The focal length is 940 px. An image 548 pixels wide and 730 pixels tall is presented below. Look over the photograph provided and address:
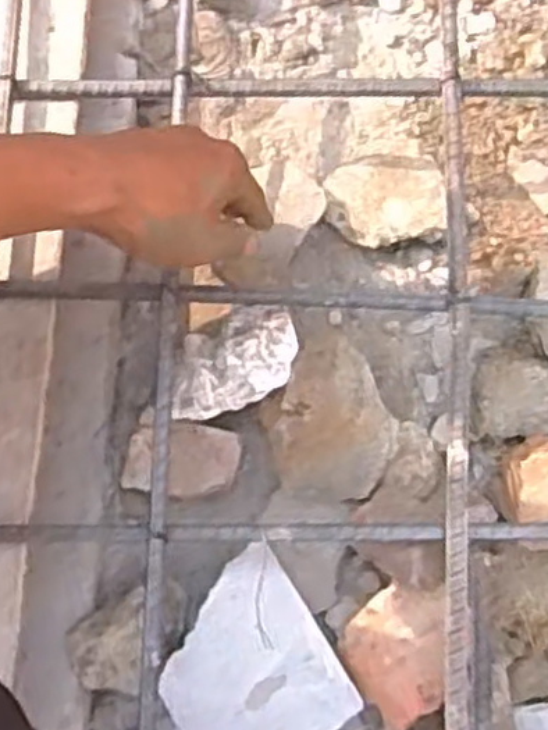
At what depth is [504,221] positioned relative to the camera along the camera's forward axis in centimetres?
68.0

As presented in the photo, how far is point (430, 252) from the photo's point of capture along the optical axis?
67.2cm

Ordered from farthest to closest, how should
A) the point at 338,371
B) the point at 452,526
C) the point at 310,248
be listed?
the point at 310,248, the point at 338,371, the point at 452,526

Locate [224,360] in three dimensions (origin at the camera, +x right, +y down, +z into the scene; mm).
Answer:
(-30, -4, 595)

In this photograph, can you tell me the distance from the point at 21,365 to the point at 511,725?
36.5 cm

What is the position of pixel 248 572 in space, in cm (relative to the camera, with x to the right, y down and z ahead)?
(-1.4, 12.1, 58.5)

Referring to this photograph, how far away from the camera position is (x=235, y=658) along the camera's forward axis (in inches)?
23.11

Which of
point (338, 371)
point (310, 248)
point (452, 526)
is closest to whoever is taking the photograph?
point (452, 526)

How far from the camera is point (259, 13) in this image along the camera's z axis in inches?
27.39

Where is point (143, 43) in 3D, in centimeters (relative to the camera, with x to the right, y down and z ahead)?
(-9.8, -24.0, 68.2)

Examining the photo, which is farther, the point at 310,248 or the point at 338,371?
the point at 310,248

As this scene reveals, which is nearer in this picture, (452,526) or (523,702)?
(452,526)

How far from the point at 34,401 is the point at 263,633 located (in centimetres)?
19.3

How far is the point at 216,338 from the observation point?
0.60 metres

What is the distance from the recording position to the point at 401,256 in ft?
2.21

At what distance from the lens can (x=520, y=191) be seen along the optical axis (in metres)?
0.69

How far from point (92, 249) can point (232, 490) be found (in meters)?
0.19

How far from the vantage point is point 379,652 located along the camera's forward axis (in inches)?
23.14

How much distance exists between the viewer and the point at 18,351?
580mm

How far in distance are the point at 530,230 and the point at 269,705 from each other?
1.193ft

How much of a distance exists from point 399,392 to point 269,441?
12.4 centimetres

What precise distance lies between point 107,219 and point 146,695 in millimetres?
266
